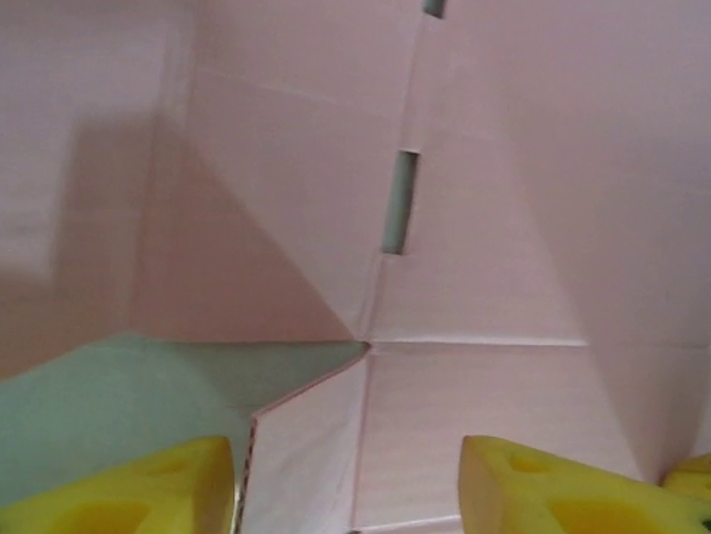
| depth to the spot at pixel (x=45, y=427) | 0.09m. |
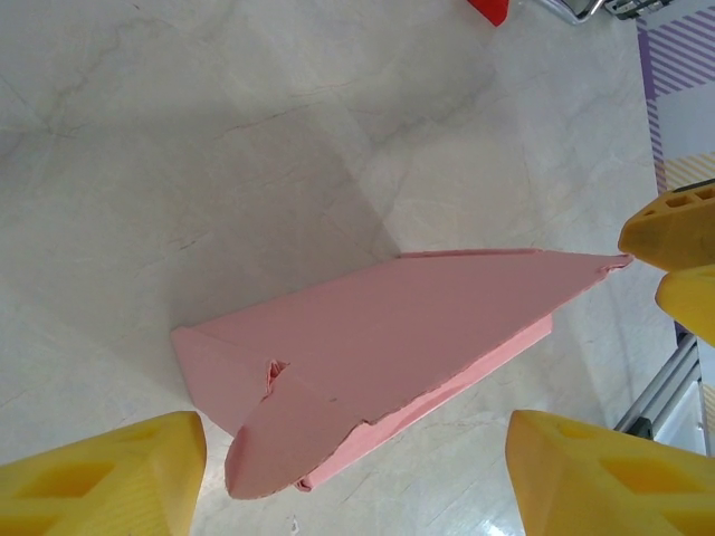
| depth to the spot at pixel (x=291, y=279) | 0.24m. |
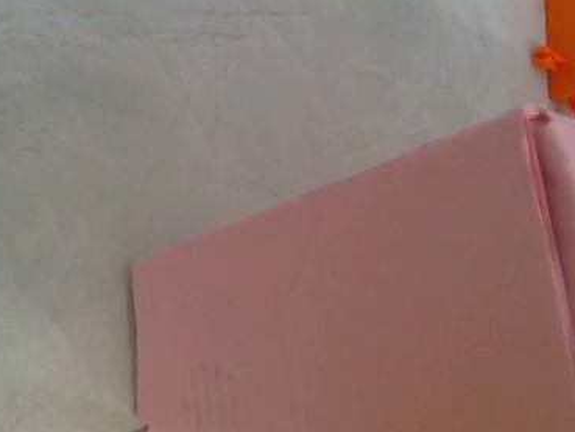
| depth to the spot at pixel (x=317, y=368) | 0.10m. |
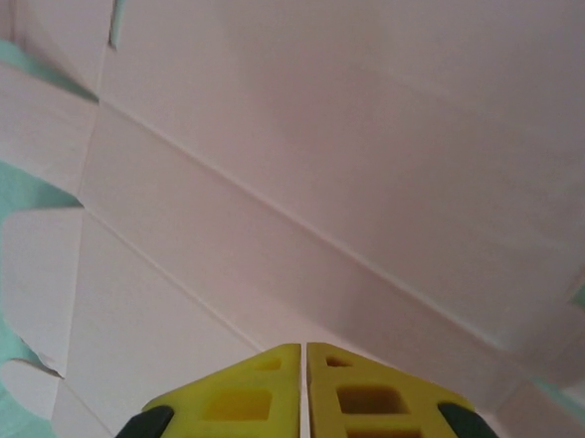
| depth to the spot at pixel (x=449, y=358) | 0.09m. |
